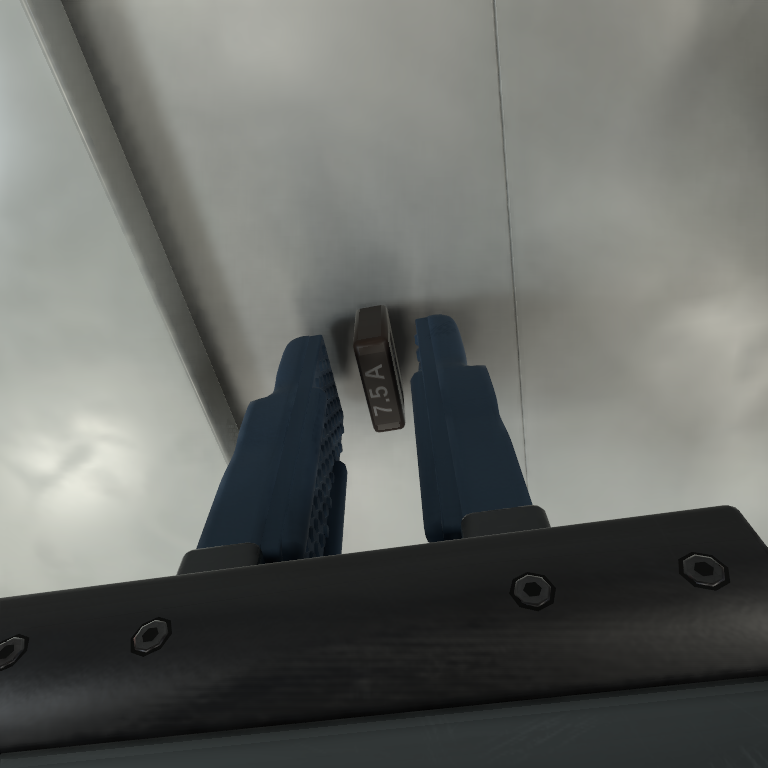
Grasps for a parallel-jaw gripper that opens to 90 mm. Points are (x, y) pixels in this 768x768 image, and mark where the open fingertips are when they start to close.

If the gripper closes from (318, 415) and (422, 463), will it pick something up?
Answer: No

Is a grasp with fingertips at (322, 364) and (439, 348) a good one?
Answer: Yes

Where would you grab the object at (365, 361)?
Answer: [[325, 366], [436, 347]]

